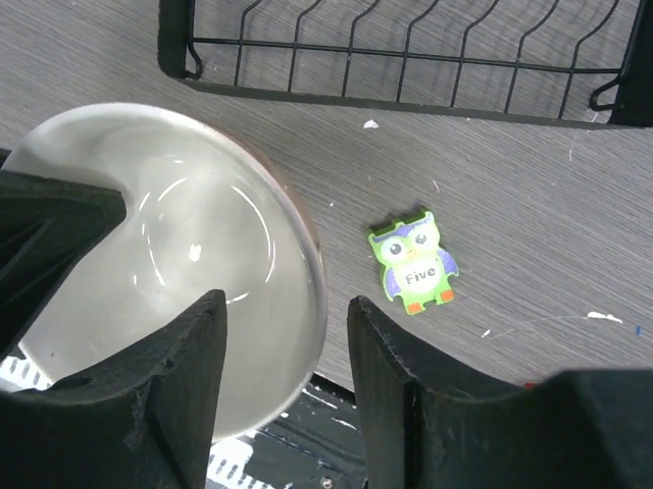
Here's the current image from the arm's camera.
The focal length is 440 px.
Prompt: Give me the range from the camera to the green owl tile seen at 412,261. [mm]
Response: 322

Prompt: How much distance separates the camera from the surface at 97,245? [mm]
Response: 161

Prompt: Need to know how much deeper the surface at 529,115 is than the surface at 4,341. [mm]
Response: 191

